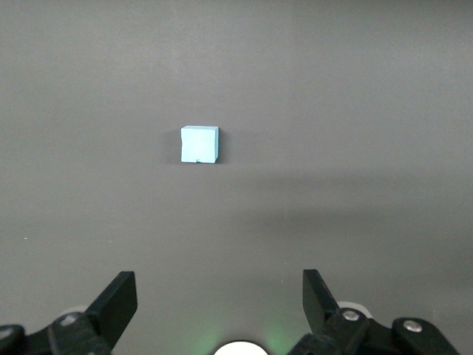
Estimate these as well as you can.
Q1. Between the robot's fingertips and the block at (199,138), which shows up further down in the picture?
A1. the robot's fingertips

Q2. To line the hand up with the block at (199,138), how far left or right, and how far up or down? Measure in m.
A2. left: 0.058 metres and up: 0.105 metres

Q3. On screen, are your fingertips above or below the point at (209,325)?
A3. above

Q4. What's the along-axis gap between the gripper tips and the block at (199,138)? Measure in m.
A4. 0.345 metres

